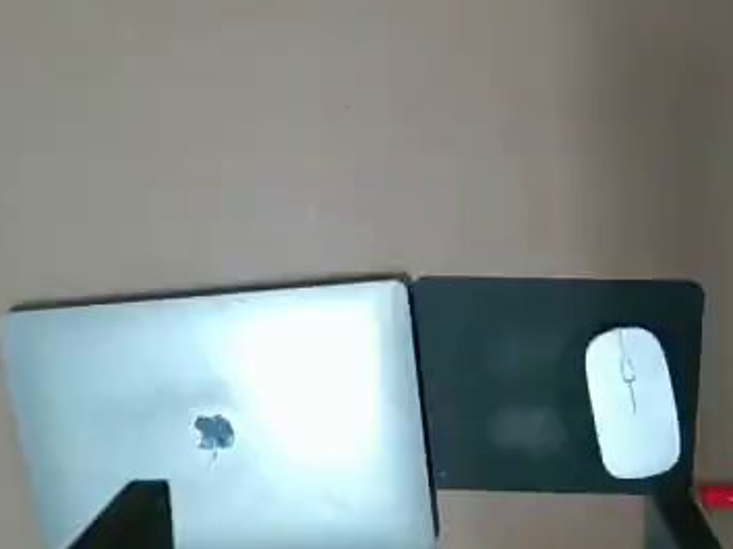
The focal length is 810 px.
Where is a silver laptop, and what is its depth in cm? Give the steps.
Position in the image: (272, 402)
Edge pixels: (24, 448), (418, 416)
Size in the image = √((418 − 24)² + (448 − 416)²) = 395 px
True size ≈ 30.3 cm
Depth = focal length × true size ÷ size in the image = 810 × 30.3 ÷ 395 = 62.1 cm
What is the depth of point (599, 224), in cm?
56.9
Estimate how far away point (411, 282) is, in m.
0.581
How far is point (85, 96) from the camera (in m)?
0.569
